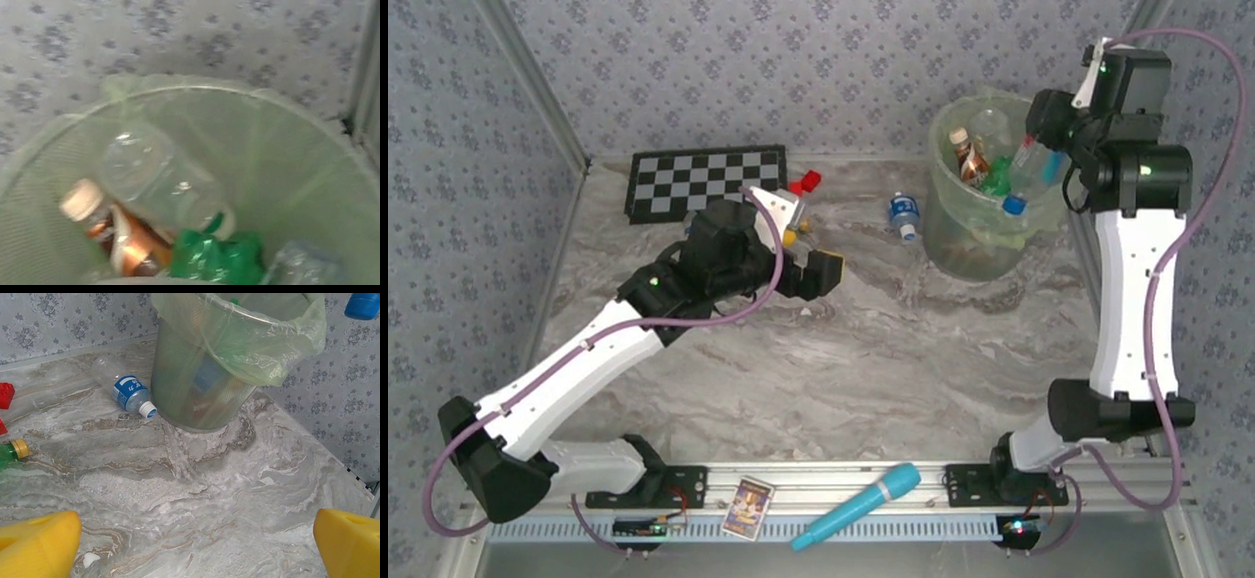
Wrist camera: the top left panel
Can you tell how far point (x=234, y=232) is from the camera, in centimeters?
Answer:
46.6
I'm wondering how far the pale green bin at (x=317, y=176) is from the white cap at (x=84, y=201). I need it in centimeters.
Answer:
17.3
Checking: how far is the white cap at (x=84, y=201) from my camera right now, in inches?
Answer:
14.0
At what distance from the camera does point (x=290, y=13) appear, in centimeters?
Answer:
53.6
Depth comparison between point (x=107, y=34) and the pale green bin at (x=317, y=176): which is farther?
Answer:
point (x=107, y=34)
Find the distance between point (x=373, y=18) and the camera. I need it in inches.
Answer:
21.9
